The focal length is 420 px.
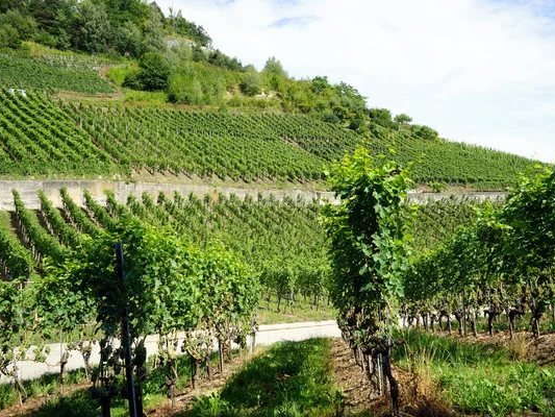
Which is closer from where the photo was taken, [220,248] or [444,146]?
[220,248]

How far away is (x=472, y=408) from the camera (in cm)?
475

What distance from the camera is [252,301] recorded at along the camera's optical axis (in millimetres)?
14285

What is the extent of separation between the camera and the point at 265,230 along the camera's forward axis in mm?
35789

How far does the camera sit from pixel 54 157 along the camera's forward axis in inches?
1407

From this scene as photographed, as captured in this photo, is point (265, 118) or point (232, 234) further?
point (265, 118)

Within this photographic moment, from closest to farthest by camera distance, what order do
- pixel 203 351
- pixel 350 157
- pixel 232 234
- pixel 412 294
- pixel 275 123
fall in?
1. pixel 350 157
2. pixel 203 351
3. pixel 412 294
4. pixel 232 234
5. pixel 275 123

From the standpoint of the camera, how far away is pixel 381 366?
253 inches

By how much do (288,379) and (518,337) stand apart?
17.2ft

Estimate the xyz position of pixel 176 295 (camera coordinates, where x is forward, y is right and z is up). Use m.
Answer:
(7.91, -1.87, -1.61)

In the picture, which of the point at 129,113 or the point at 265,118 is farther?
the point at 265,118

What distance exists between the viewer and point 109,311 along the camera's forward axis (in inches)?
230

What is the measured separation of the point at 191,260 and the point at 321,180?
4322 cm

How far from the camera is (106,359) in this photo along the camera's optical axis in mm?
6255

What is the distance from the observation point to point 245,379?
866 cm

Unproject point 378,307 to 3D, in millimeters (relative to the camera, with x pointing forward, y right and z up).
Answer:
(5755, 1379, -1342)

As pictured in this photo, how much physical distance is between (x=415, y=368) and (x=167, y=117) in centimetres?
5927

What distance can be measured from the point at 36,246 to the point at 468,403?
25.8 metres

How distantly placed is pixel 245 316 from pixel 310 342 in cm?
221

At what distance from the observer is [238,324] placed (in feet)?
44.5

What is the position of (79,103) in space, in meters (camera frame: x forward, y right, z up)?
(54.55, -25.08, 13.28)

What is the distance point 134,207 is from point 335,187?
29155mm

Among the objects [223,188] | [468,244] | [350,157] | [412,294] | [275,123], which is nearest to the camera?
[350,157]
